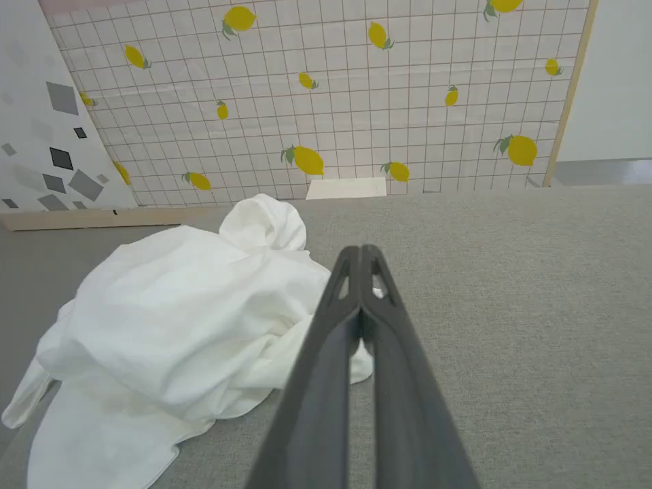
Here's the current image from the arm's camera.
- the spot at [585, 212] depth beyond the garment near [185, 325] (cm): 17.2
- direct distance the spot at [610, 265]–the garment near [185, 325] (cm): 35.5
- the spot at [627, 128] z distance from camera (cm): 97.9
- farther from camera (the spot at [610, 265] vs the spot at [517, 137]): spot at [517, 137]
